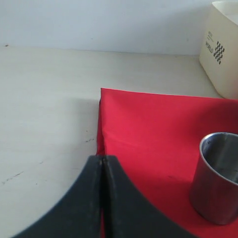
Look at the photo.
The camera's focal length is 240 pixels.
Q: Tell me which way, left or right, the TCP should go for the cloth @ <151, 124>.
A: right
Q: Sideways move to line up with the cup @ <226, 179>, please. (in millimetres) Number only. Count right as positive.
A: 116
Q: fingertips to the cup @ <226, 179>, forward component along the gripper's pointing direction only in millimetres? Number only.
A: 92
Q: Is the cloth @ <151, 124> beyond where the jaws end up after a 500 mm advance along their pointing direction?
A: no
